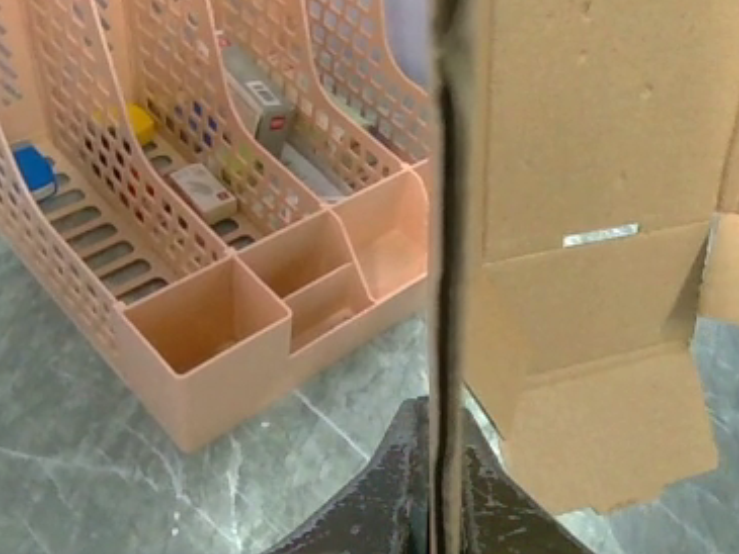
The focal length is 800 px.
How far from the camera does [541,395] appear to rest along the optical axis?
0.961 feet

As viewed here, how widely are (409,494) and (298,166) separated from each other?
24.31 inches

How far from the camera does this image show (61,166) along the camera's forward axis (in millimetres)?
680

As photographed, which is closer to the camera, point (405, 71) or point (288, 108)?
point (288, 108)

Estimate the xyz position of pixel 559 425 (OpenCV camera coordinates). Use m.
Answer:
(0.072, 0.056, 0.293)

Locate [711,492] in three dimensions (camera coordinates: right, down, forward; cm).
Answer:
(25.1, 15.8, 55.2)

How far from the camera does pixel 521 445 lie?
29.0cm

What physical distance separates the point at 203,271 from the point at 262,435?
11.8 centimetres

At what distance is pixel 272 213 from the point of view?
25.02 inches

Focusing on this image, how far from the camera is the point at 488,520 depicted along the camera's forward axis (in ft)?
0.292

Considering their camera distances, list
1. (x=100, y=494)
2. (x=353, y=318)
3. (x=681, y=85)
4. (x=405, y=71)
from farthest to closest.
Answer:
(x=405, y=71) → (x=353, y=318) → (x=100, y=494) → (x=681, y=85)

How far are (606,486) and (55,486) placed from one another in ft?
1.172

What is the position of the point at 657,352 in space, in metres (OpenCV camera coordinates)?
(0.112, 0.029, 0.298)

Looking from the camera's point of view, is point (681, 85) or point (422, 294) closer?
point (681, 85)

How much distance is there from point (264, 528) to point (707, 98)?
0.378 meters

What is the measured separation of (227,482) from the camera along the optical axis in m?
0.517

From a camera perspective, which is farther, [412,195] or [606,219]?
[412,195]

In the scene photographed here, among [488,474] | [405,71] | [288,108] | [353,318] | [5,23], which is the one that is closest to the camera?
[488,474]

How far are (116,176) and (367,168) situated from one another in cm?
19.3

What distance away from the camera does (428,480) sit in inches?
4.02

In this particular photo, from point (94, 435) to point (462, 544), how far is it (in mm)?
490

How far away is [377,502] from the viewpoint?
0.095 m

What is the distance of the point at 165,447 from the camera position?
0.529 metres
